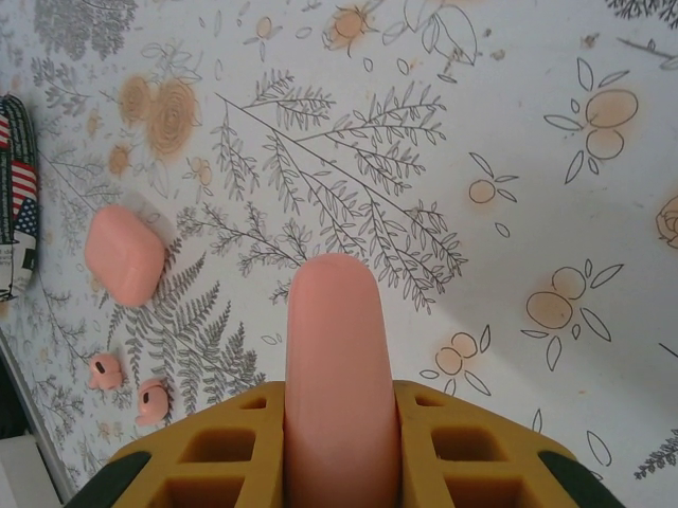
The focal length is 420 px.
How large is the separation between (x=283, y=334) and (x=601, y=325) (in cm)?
12.1

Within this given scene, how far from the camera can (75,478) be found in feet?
0.934

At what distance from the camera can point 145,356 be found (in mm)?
243

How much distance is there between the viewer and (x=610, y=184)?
11.9 cm

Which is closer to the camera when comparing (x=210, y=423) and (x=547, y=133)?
(x=210, y=423)

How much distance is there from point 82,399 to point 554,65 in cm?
32.9

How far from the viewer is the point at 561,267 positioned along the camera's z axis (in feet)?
0.412

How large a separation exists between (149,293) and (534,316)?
0.639 ft

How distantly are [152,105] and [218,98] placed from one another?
60 mm

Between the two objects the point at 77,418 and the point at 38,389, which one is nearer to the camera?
the point at 77,418

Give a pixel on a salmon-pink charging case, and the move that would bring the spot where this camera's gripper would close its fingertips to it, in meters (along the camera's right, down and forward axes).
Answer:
(125, 256), offset (-0.115, -0.032, 0.129)

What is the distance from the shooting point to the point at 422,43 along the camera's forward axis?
152 millimetres

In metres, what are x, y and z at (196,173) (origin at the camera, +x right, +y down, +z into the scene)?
(-0.076, -0.043, 0.221)

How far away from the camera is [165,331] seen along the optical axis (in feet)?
0.763

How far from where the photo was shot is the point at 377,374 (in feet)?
0.251

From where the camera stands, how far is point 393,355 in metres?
0.156

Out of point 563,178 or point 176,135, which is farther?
point 176,135

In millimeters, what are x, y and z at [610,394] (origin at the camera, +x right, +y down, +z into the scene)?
(77, 40, 118)
